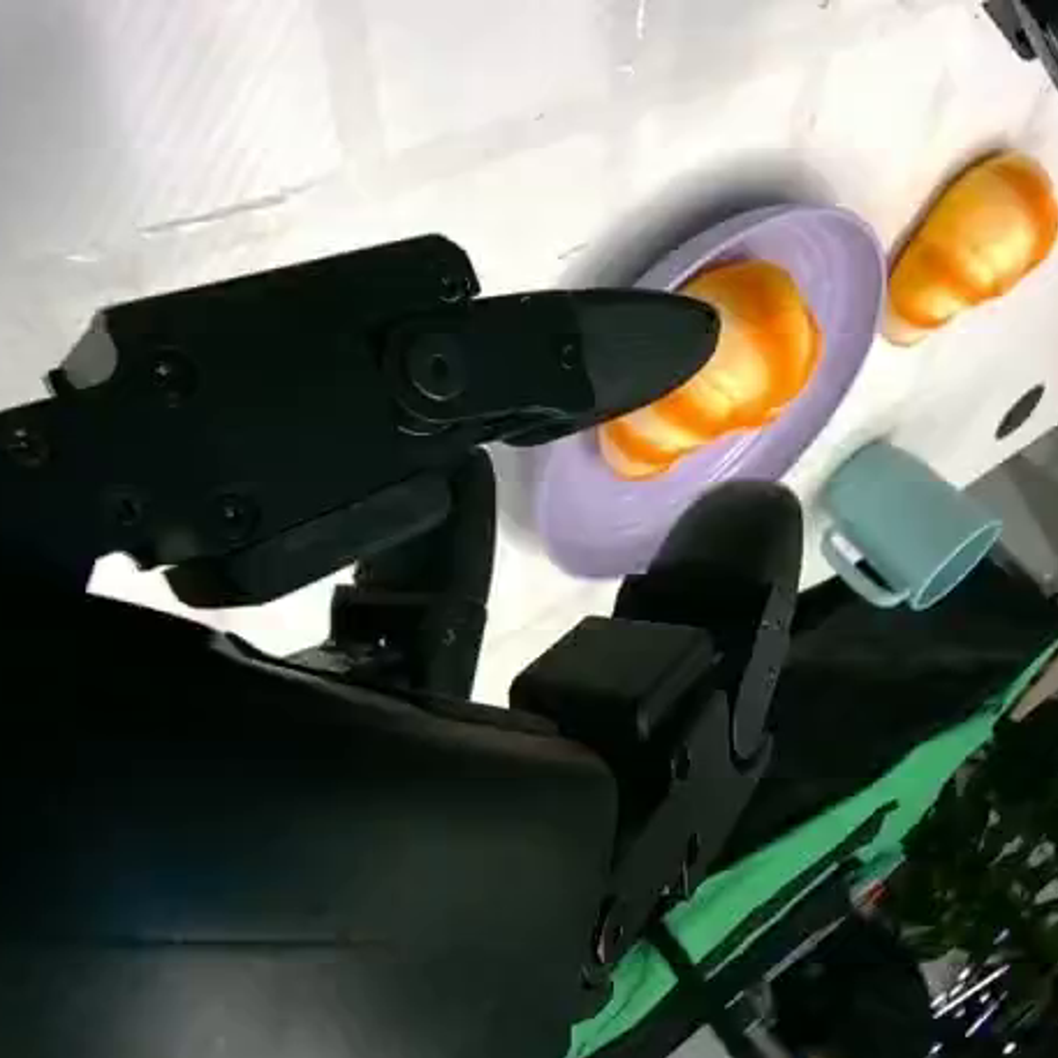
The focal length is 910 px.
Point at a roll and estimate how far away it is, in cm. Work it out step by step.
Location: (973, 239)
Edges: (921, 208), (1007, 293)
Size in pixels = sqrt((1007 - 921)**2 + (293 - 208)**2) = 121 px
True size ~ 6.1 cm
Depth = focal length * true size / size in pixels = 910 * 6.1 / 121 = 45.9 cm
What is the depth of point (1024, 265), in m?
0.447
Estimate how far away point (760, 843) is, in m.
0.953
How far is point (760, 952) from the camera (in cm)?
135.0
